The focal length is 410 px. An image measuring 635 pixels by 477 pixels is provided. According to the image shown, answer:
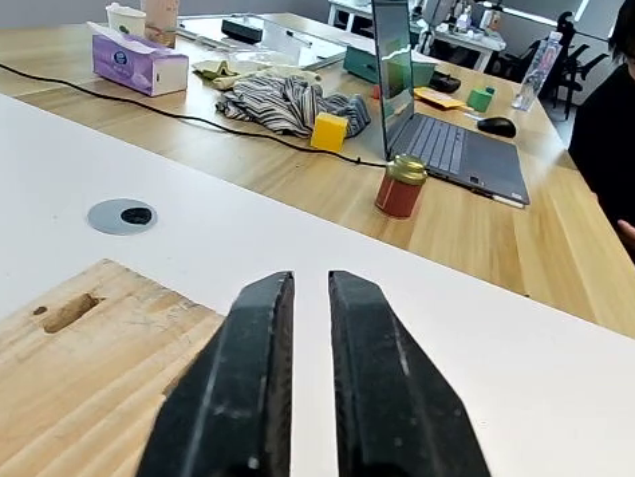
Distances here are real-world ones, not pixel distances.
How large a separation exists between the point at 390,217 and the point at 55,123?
44.6 centimetres

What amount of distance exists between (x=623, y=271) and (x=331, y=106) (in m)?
0.554

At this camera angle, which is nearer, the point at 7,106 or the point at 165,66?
the point at 7,106

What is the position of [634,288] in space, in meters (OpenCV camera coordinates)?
(0.422, 0.068, 0.553)

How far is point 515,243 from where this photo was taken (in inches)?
22.79

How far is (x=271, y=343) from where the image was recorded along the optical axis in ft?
0.213

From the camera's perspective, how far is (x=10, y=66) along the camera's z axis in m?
0.681

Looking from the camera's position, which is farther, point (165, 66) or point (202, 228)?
point (165, 66)

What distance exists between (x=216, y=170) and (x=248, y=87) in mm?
279

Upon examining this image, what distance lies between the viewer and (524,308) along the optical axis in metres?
0.424

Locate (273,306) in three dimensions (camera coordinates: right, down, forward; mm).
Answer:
(-8, 13, 74)

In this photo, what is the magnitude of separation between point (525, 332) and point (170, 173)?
41.7 centimetres

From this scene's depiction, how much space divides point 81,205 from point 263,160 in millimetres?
282

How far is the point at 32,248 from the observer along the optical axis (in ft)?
1.062

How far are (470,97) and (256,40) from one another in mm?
660

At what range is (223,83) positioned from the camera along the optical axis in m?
0.823

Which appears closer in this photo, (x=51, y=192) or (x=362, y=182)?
(x=51, y=192)

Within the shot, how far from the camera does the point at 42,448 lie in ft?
0.570

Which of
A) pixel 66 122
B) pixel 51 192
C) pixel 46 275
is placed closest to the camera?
pixel 46 275

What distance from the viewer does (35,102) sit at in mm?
588

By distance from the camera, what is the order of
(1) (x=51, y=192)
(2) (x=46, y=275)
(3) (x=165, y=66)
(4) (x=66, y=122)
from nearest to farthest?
(2) (x=46, y=275) → (1) (x=51, y=192) → (4) (x=66, y=122) → (3) (x=165, y=66)

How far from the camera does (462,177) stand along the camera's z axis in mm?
724

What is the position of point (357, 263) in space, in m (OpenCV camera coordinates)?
(0.041, 0.026, 0.423)
